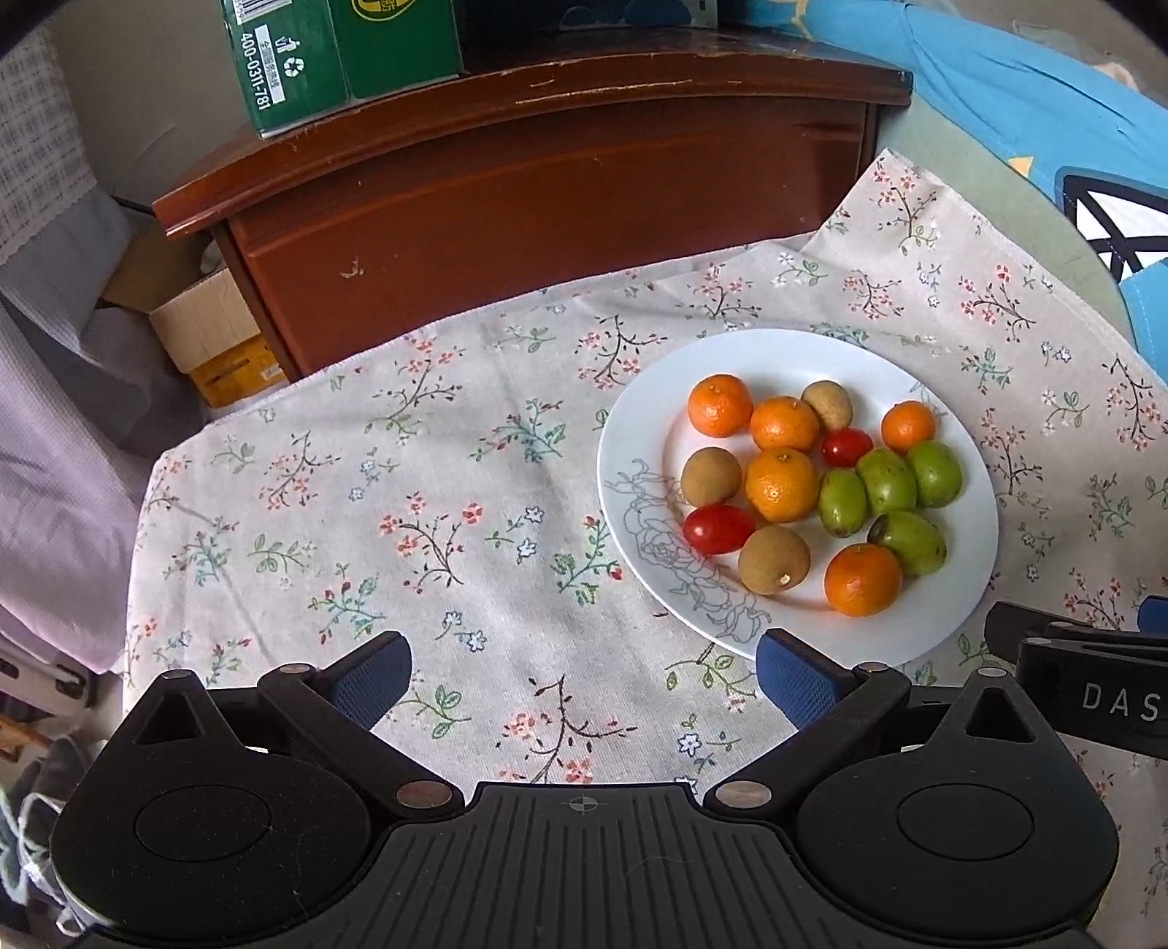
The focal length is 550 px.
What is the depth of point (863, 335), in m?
0.303
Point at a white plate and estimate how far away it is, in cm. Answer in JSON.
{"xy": [647, 439], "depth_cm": 26.5}
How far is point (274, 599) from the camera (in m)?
0.243
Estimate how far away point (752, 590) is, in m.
0.212
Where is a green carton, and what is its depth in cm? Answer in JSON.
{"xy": [363, 64], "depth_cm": 18.5}
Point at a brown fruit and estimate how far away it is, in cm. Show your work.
Pixel: (776, 558)
Edges: (747, 588), (799, 535)
Apparent size = sqrt((799 - 747)**2 + (588 - 535)**2) = 74 px
Physical size ~ 3.0 cm
Distance = focal length * physical size / apparent size = 550 * 3.0 / 74 = 22.3 cm
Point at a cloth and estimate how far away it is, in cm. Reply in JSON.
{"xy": [415, 489], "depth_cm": 27.4}
